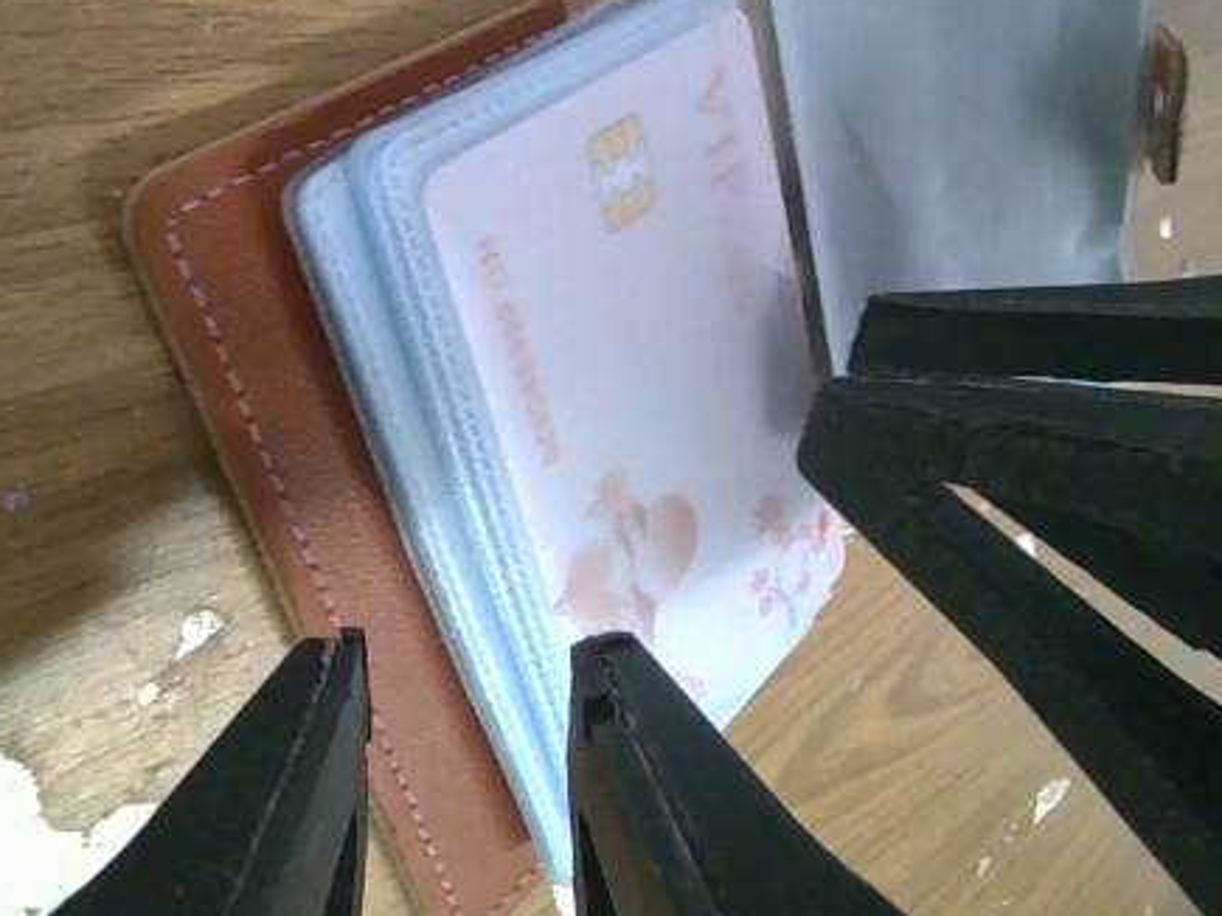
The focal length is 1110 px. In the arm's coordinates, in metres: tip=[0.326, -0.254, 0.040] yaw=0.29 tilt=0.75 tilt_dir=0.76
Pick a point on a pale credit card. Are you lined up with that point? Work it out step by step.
Pale credit card: at (605, 330)
Spot straight below the gripper: (314, 616)
Error right in the picture ≈ 0.032 m
Error up in the picture ≈ 0.028 m
Picture right, in the arm's axes = (cos(yaw), sin(yaw)) = (cos(0.29), sin(0.29)) = (0.958, 0.286)
Picture up, in the arm's axes = (-sin(yaw), cos(yaw)) = (-0.286, 0.958)
Move = error right * picture right + error up * picture up = 0.032 * (0.958, 0.286) + 0.028 * (-0.286, 0.958) = (0.023, 0.036) m
Target = tip + move = (0.326, -0.254) + (0.023, 0.036) = (0.349, -0.218) m
Length of the move = sqrt(0.023^2 + 0.036^2) = 0.043 m
Lined up (within 0.02 m)? 0.043 >= 0.02, so no
